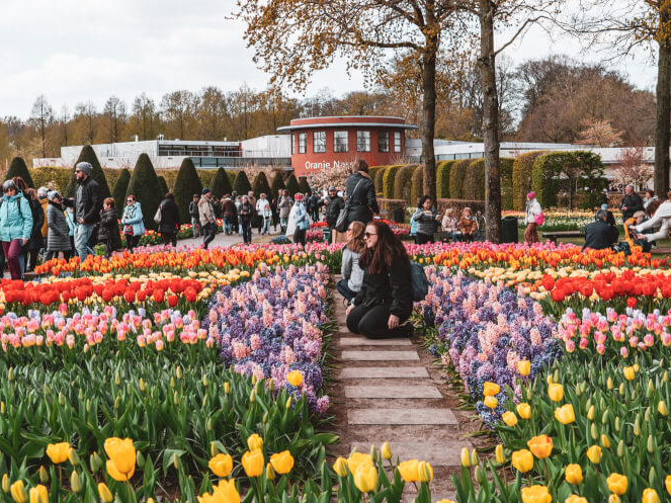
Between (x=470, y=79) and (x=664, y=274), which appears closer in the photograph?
(x=664, y=274)

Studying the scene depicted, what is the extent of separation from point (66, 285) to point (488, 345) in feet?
12.4

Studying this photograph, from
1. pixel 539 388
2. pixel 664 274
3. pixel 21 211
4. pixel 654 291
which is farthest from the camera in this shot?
pixel 21 211

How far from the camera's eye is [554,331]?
4708mm

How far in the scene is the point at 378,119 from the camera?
182 feet

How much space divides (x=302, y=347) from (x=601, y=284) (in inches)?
104

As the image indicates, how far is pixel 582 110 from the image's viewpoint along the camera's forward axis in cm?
5204

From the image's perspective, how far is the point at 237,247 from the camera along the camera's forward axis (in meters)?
10.4

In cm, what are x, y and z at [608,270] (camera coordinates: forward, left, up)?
(773, -291, -20)

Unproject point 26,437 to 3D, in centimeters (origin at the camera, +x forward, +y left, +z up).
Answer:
(301, 133, -80)

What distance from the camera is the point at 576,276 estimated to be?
6846mm

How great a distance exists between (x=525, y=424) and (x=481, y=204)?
20.1 meters

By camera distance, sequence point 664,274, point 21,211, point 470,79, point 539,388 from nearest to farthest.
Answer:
point 539,388 → point 664,274 → point 21,211 → point 470,79

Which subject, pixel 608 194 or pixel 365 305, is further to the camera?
pixel 608 194

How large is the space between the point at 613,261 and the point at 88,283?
599 cm

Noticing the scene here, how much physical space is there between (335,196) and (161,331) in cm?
1114

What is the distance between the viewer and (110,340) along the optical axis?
4585 millimetres

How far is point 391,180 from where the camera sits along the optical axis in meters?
40.6

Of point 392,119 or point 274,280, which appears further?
point 392,119

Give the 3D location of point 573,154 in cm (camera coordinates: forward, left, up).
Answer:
(2516, -831, 341)

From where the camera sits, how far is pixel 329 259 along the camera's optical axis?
32.9ft

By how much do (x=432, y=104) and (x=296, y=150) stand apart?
41.0 metres

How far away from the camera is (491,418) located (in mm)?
3797
